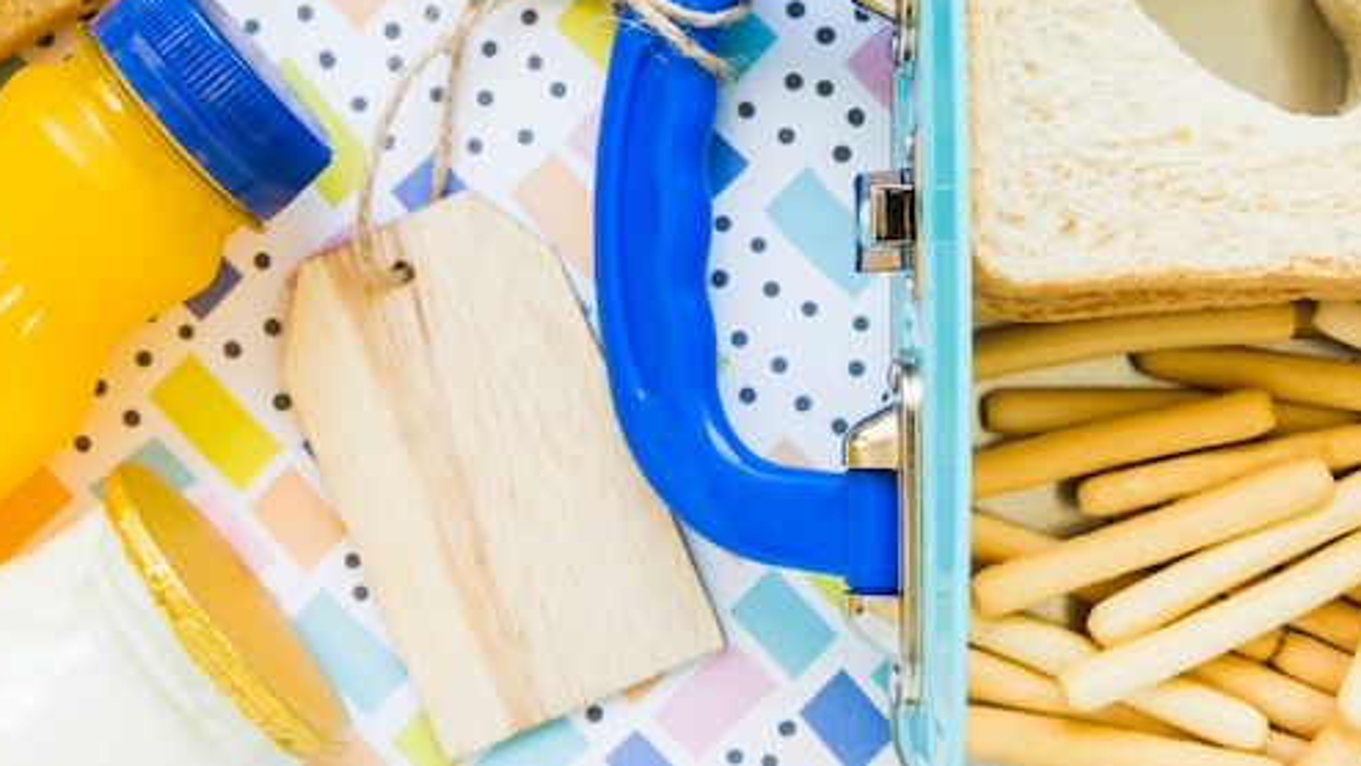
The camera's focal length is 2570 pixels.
Find the depth of the wooden tag at pixel (486, 475). Round it. -> 0.40 m
Find the depth of the spot at pixel (20, 150). Round it. -> 0.38 m
Find the depth of the gold bottle cap at pixel (224, 615). Round it. -> 0.36 m
Find the depth of the breadstick at pixel (1155, 535). Round it. -> 0.38 m
Find the depth of the blue bottle cap at pixel (213, 89). Round it. -> 0.36 m
Find the depth of the spot at pixel (1020, 326). Round it. -> 0.39 m
